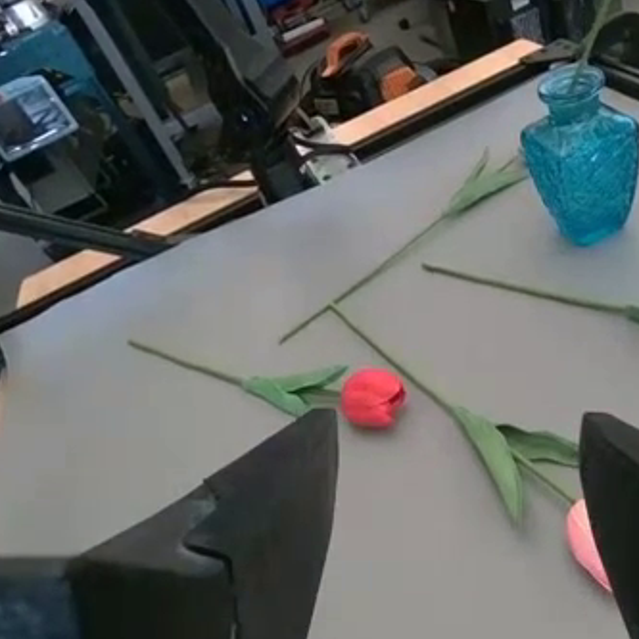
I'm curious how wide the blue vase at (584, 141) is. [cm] 7.9cm
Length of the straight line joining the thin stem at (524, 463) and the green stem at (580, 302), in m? 0.143m
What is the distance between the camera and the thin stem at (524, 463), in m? 0.361m
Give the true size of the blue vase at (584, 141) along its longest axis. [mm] 128mm
